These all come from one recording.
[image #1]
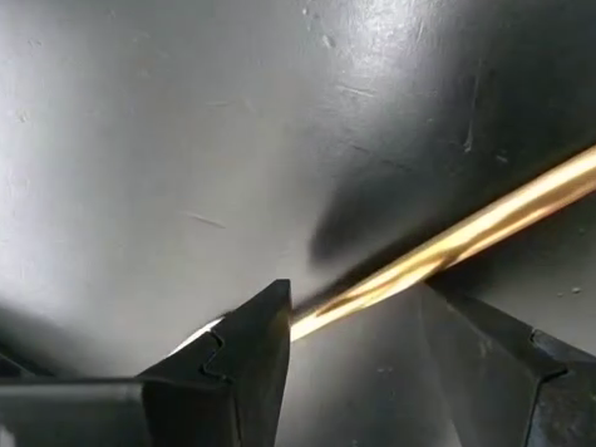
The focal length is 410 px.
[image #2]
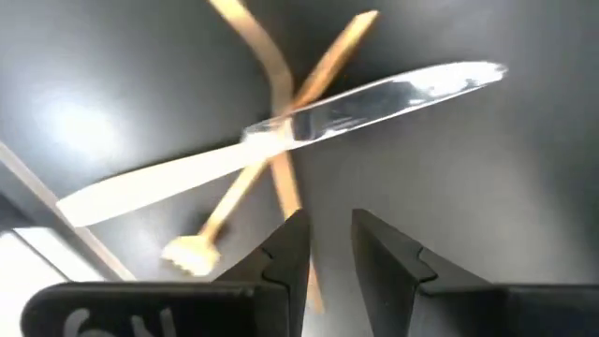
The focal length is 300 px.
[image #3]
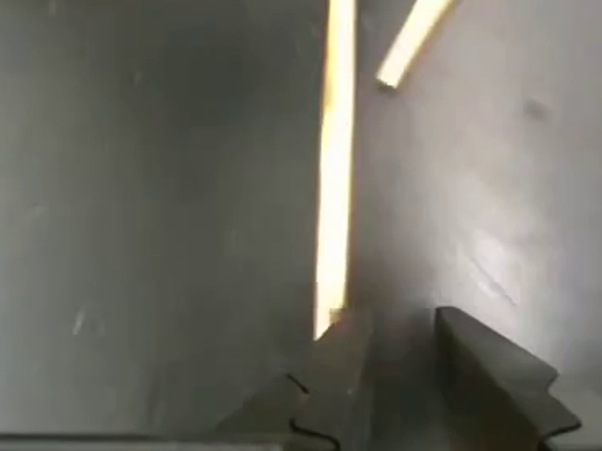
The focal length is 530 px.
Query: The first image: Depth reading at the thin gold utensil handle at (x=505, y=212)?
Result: 8.9cm
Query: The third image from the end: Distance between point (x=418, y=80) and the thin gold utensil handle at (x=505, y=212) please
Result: 3.5cm
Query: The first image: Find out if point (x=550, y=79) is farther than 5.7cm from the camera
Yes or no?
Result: yes
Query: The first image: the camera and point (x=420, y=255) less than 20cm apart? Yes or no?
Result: yes
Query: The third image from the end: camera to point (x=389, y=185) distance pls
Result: 9.8cm
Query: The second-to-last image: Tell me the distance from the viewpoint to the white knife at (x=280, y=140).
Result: 14.5cm
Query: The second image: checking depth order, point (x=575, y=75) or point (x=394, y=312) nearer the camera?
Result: point (x=394, y=312)
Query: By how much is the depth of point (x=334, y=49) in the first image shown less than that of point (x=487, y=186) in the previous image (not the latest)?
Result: 5.1cm
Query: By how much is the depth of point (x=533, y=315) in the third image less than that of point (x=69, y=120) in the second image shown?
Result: 5.6cm
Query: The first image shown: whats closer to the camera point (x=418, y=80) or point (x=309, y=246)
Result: point (x=418, y=80)
